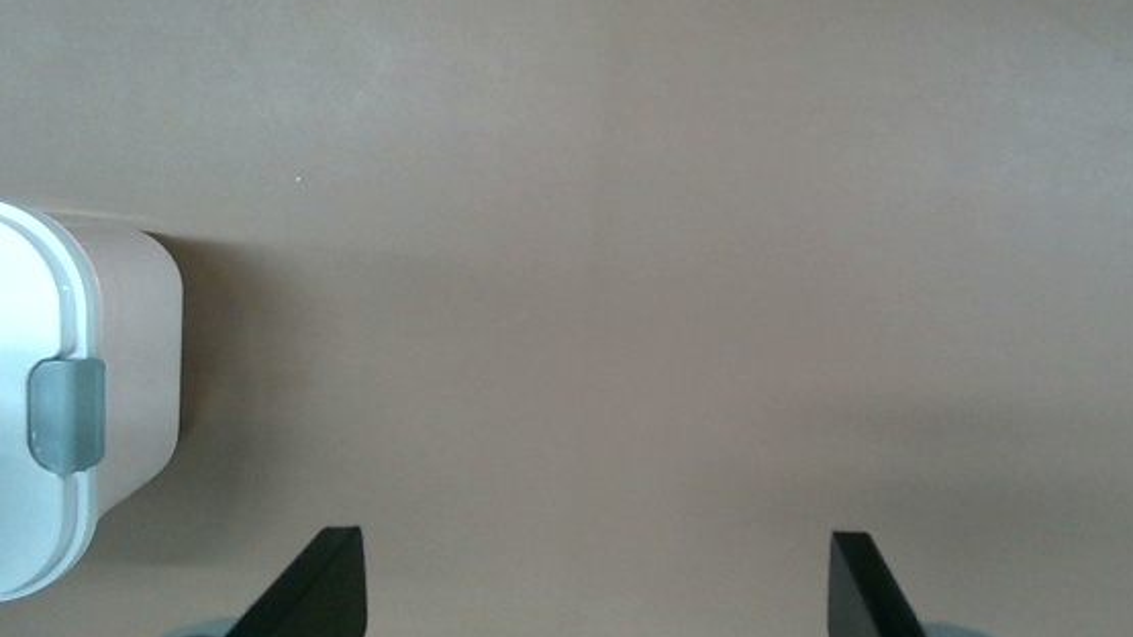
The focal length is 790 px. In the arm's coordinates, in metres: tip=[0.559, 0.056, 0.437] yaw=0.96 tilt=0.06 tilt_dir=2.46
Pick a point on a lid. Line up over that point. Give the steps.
Lid: pixel (52, 372)
Where the gripper would land: (636, 311)
Offset right in the picture: about -0.329 m
Offset up in the picture: about -0.011 m
Picture right, in the arm's axes = (cos(yaw), sin(yaw)) = (cos(0.96), sin(0.96)) = (0.574, 0.819)
Picture up, in the arm's axes = (-sin(yaw), cos(yaw)) = (-0.819, 0.574)
Move = offset right * picture right + offset up * picture up = -0.329 * (0.574, 0.819) + (-0.011) * (-0.819, 0.574) = (-0.180, -0.276) m
Target = tip + move = (0.559, 0.056) + (-0.180, -0.276) = (0.379, -0.220) m
Length of the move = sqrt((-0.180)^2 + (-0.276)^2) = 0.330 m
Already lined up (within 0.02 m)? 0.330 >= 0.02, so no
